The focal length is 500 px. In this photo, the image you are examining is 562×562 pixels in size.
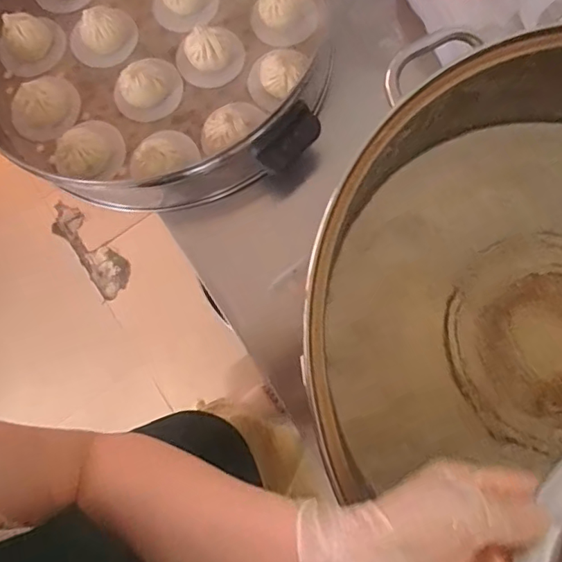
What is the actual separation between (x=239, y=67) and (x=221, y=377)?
3.066ft

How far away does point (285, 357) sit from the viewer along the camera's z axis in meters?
0.692

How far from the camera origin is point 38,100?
2.205 ft

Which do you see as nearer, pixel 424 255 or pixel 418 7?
pixel 424 255

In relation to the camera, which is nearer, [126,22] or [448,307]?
[448,307]

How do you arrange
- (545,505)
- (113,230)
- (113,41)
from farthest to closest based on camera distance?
1. (113,230)
2. (113,41)
3. (545,505)

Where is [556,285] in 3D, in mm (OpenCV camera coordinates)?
(292, 2, 530)

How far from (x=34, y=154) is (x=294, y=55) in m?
0.401

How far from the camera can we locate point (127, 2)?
2.438 feet

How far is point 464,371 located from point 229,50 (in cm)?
50.3

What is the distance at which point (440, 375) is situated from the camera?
0.536 metres

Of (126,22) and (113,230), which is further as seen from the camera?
(113,230)

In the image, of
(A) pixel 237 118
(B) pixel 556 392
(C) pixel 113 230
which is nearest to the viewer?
(B) pixel 556 392

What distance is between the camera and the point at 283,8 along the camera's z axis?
65.5 centimetres

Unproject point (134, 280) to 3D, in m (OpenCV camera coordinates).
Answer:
(-0.427, -0.011, 1.497)

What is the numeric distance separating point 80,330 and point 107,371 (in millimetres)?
148

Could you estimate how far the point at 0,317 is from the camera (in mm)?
1495

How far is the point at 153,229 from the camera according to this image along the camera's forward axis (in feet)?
4.842

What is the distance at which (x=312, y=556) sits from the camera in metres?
0.269

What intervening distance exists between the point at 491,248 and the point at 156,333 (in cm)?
110.5

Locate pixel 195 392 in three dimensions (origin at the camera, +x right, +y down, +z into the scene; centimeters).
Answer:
(-23.1, 29.0, 142.3)

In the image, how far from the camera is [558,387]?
0.520 m

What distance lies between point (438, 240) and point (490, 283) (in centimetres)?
7.2
